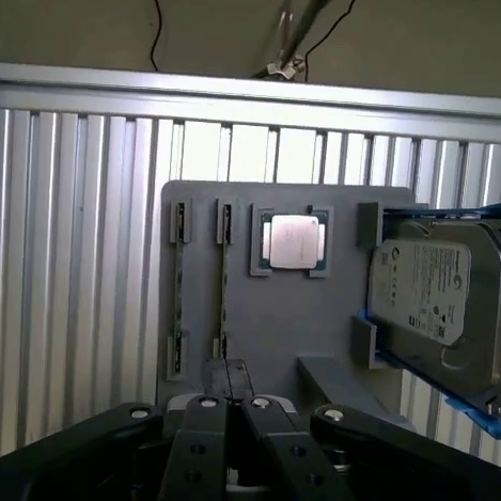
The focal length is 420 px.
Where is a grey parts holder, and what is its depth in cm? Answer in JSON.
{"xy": [269, 318], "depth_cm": 34.9}
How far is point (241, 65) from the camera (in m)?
1.15
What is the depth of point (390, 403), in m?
0.35
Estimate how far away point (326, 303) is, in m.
0.35
